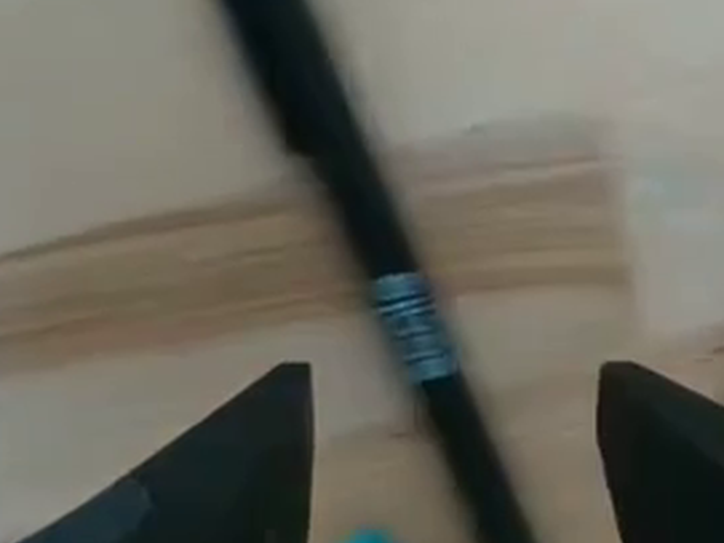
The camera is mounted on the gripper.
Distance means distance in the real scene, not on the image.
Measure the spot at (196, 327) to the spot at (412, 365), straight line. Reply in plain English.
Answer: Measured in 3D, the distance from the spot at (196, 327) to the spot at (412, 365) is 37 millimeters.
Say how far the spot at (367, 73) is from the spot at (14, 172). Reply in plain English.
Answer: The spot at (367, 73) and the spot at (14, 172) sit about 59 millimeters from each other.
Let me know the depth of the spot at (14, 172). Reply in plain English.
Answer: The distance from the camera to the spot at (14, 172) comes out to 140 millimeters.
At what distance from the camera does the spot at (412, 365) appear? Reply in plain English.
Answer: The camera depth at the spot at (412, 365) is 146 millimeters.
